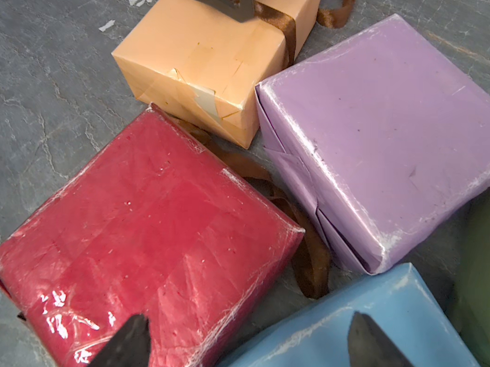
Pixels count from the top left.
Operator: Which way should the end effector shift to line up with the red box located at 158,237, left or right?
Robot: left
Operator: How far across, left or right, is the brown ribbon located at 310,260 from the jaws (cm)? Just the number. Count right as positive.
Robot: 4.8
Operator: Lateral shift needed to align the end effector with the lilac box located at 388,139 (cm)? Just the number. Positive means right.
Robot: 8.9
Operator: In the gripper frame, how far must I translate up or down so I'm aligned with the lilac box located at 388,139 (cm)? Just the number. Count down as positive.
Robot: -0.8
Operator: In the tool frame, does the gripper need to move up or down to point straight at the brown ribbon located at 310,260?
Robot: down
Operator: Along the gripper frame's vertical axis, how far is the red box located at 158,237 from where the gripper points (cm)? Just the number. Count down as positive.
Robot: 3.4
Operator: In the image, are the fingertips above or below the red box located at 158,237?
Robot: below
